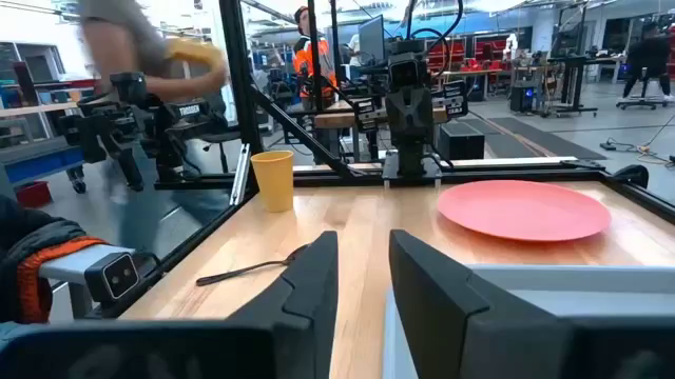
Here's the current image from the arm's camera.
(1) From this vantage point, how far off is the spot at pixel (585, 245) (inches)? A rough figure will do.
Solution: 18
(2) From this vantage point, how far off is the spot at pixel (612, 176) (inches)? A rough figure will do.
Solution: 25
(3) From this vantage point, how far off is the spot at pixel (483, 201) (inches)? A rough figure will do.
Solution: 24
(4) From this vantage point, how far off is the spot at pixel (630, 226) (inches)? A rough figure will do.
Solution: 19
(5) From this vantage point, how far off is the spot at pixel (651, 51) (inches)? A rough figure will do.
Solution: 187
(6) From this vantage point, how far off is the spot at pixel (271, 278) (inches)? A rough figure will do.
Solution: 18
